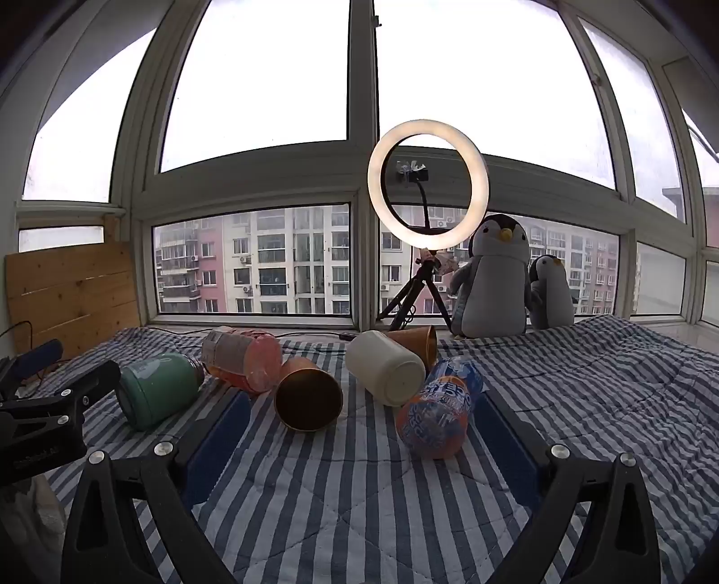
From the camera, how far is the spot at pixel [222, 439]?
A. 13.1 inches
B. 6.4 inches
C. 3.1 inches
C
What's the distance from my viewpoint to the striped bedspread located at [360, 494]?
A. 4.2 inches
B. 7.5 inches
B
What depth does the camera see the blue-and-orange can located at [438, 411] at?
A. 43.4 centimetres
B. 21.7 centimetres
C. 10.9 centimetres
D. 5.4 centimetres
B
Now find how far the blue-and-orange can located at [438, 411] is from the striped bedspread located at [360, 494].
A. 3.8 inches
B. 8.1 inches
A
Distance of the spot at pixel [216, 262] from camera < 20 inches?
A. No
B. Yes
A
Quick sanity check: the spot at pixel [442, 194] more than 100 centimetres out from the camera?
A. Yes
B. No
B
